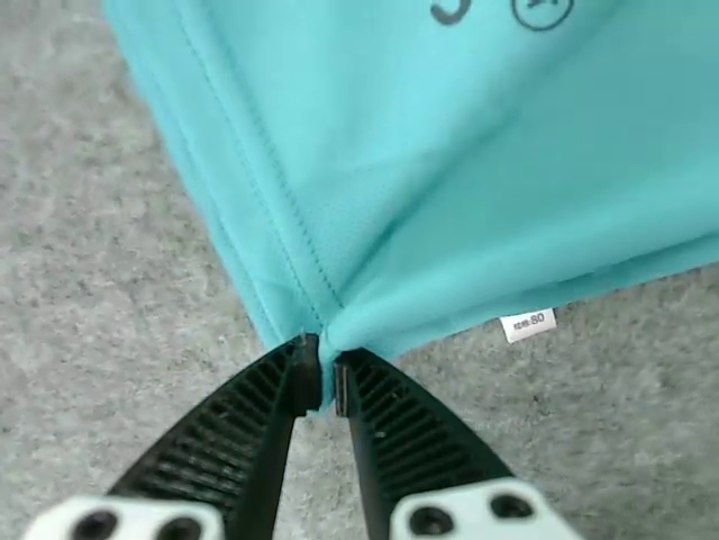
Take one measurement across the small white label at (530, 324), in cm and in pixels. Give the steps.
True size ≈ 1.4 cm
Endpoints: (504, 330), (555, 320)
Apparent size = √((555 − 504)² + (330 − 320)²) = 52 px
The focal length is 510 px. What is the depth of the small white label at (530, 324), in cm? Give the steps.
Depth = focal length × true size / apparent size = 510 × 1.4 / 52 = 13.7 cm
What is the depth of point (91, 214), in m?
0.14
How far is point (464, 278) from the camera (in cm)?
12.2
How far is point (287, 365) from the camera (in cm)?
11.7
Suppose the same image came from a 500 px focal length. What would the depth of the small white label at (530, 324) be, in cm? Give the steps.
Depth = focal length × true size / apparent size = 500 × 1.4 / 52 = 13.5 cm
